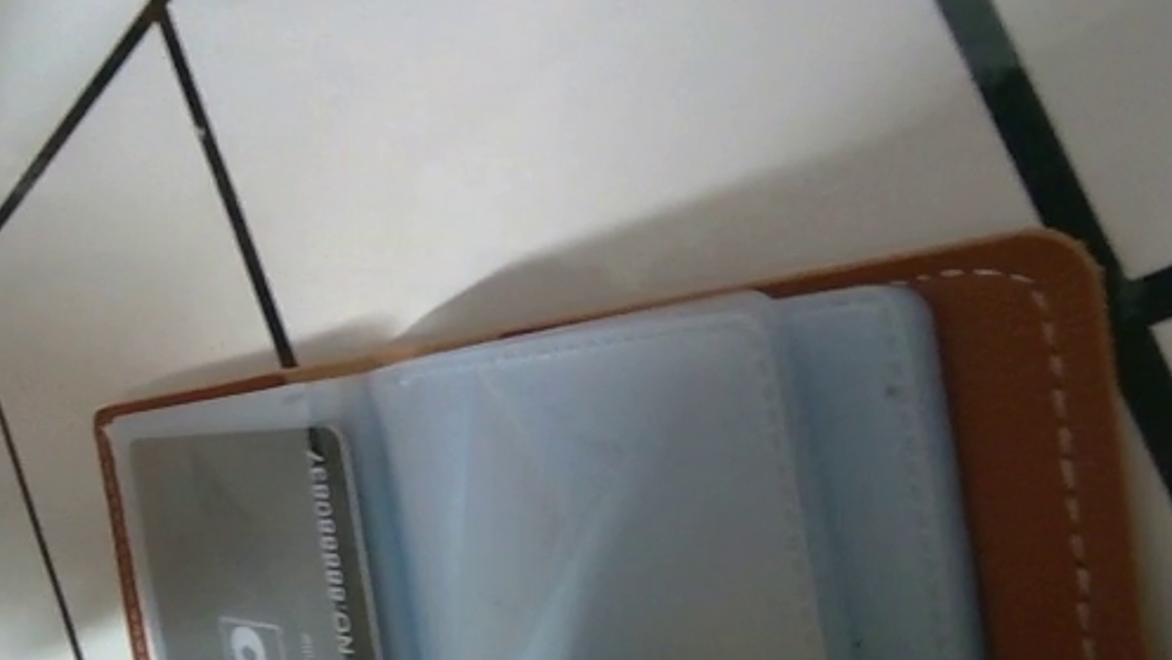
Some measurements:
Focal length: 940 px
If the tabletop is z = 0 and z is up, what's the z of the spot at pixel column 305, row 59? about 0 millimetres
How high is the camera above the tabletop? about 88 millimetres
